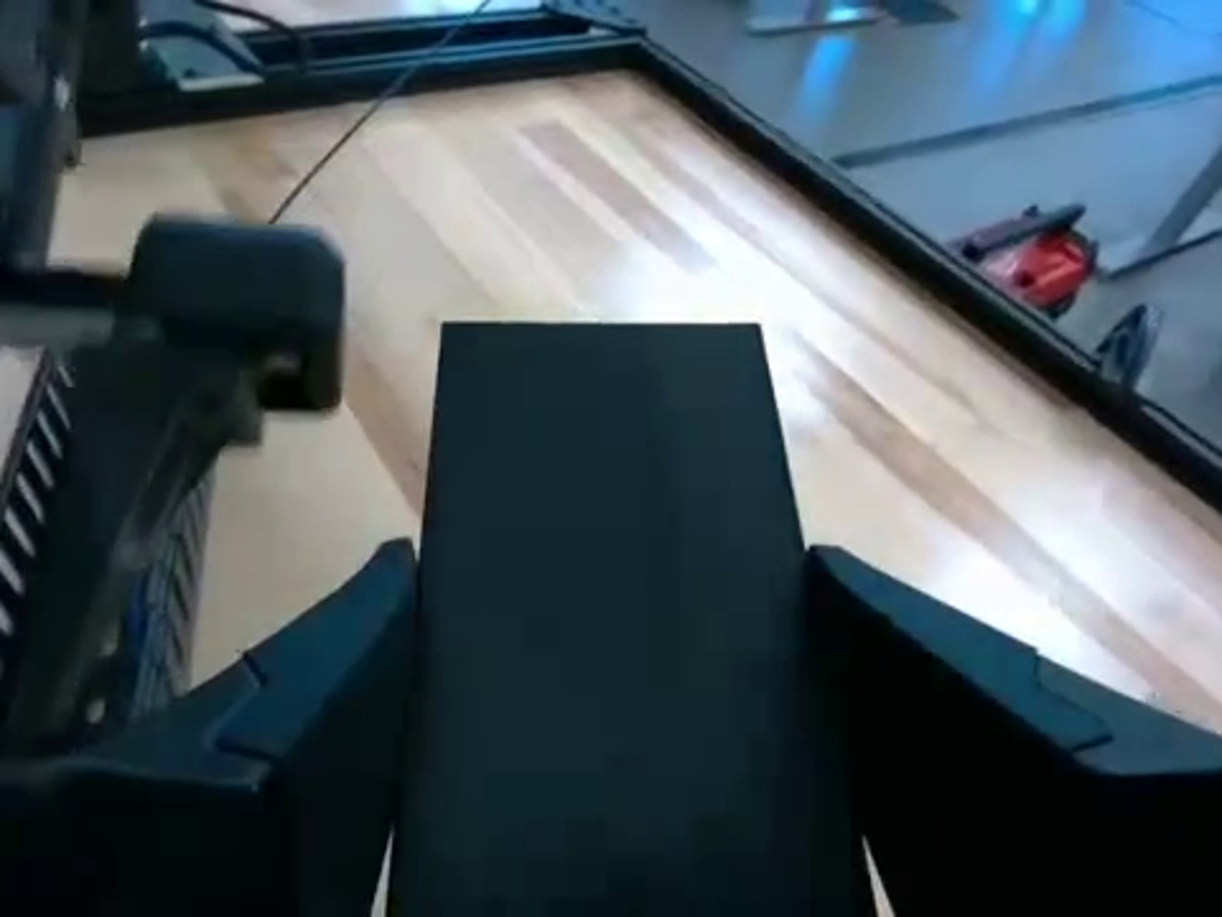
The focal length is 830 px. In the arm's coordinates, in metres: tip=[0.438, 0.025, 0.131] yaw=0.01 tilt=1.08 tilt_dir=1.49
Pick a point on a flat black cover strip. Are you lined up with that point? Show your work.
Flat black cover strip: pixel (612, 587)
Going straight down, the gripper lands at: (646, 594)
Error right in the image ≈ -0.007 m
Error up in the image ≈ -0.006 m
Image right, in the arm's axes = (cos(yaw), sin(yaw)) = (cos(0.01), sin(0.01)) = (1.000, 0.010)
Image up, in the arm's axes = (-sin(yaw), cos(yaw)) = (-0.010, 1.000)
Move = error right * image right + error up * image up = -0.007 * (1.000, 0.010) + (-0.006) * (-0.010, 1.000) = (-0.007, -0.006) m
Target = tip + move = (0.438, 0.025) + (-0.007, -0.006) = (0.431, 0.019) m
Distance to move = sqrt((-0.007)^2 + (-0.006)^2) = 0.009 m
Lined up (within 0.02 m)? 0.009 < 0.02, so yes
